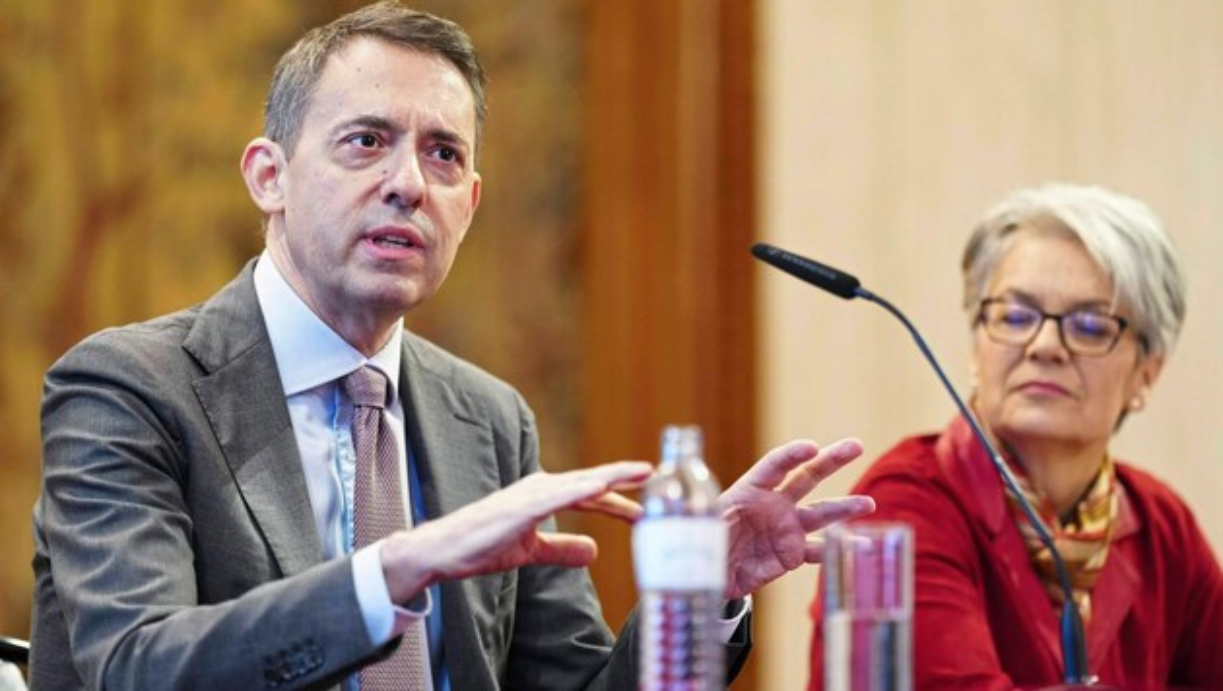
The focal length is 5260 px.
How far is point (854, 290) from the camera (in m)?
3.552
